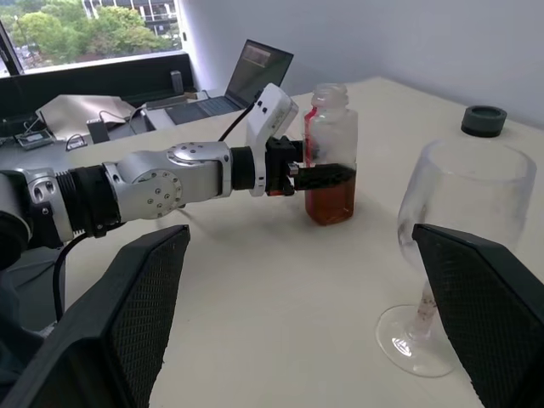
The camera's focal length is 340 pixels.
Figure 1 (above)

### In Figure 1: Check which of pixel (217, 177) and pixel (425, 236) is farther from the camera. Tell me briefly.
Pixel (217, 177).

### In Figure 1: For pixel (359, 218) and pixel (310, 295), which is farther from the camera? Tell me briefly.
Pixel (359, 218) sits farther back.

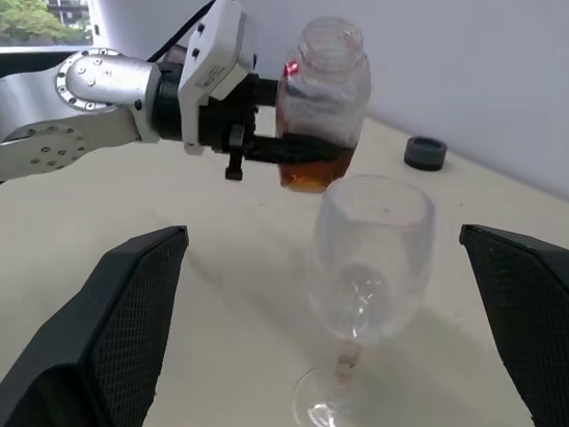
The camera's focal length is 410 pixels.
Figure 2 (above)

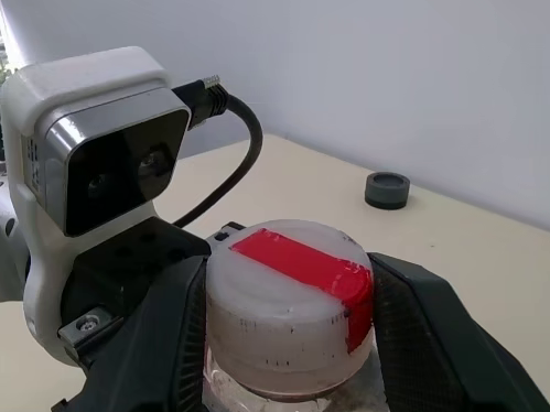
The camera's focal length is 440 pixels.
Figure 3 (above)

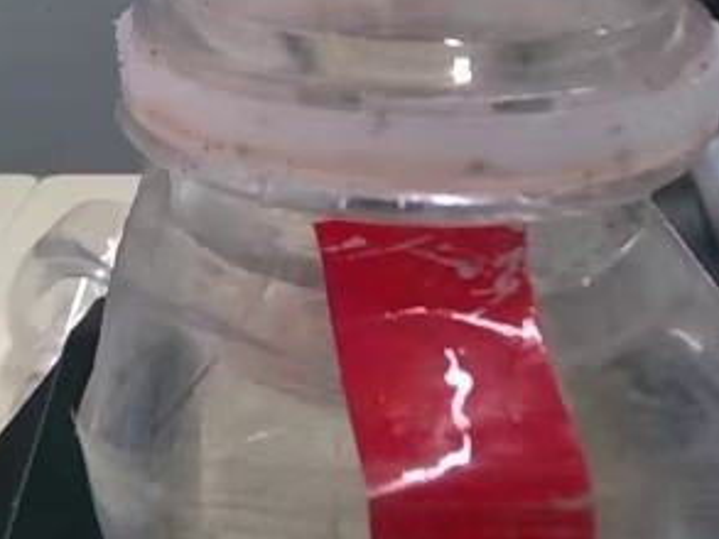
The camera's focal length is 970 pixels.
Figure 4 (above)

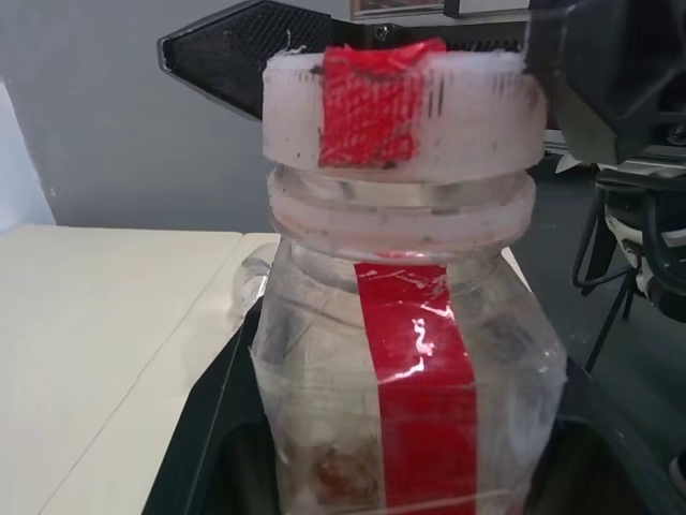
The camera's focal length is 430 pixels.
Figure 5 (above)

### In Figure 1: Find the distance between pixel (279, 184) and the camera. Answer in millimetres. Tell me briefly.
361 mm or so.

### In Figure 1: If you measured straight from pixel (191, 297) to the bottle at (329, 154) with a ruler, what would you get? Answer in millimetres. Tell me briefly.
Looks like 201 mm.

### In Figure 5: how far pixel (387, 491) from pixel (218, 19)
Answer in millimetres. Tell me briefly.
Around 99 mm, point to point.

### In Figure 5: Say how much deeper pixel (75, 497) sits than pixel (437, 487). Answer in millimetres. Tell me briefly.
Roughly 224 mm farther from the camera.

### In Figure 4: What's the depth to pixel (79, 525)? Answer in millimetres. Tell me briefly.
Looks like 64 mm.

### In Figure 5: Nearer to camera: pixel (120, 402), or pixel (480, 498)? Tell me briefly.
Pixel (480, 498) sits closer.

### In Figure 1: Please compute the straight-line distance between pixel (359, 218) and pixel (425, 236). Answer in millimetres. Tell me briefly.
The distance is about 317 mm.

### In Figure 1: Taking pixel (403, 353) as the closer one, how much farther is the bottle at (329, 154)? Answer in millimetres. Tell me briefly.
Approximately 80 mm.

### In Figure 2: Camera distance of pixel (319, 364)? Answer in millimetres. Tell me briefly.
Around 318 mm.

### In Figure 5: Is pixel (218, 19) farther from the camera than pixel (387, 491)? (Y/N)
Y

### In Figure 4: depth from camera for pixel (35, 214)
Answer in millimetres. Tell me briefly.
Its depth is about 580 mm.

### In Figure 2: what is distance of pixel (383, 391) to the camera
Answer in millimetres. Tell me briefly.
Roughly 301 mm.

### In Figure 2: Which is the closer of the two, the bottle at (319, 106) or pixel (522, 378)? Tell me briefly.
That's pixel (522, 378).

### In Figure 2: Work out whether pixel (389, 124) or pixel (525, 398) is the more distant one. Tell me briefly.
My answer is pixel (389, 124).

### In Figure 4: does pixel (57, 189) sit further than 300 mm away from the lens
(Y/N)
Y

